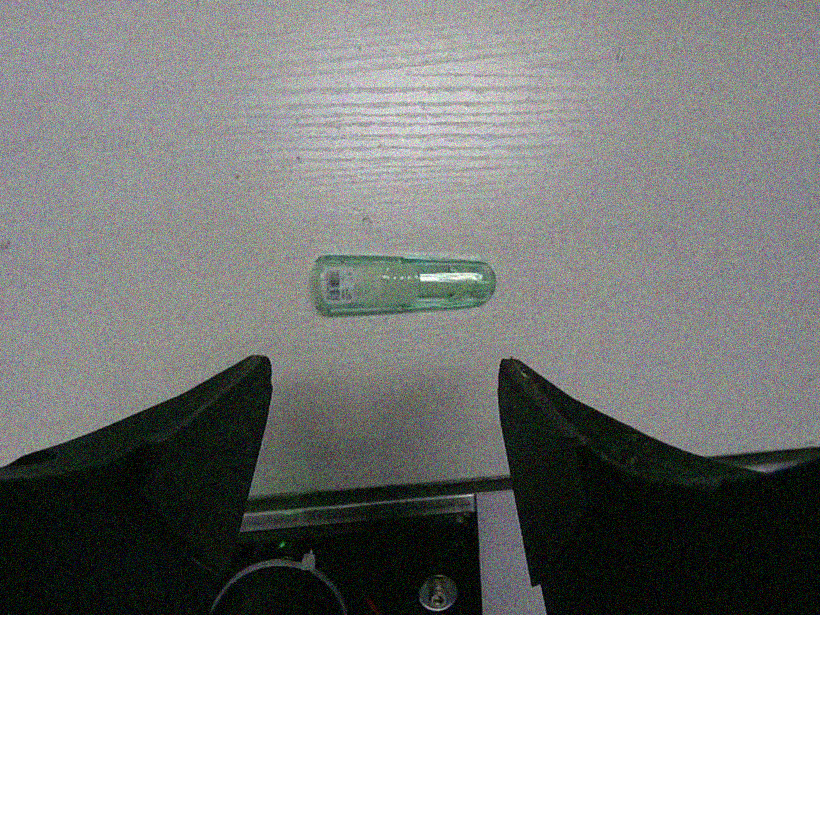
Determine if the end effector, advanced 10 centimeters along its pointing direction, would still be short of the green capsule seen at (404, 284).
no

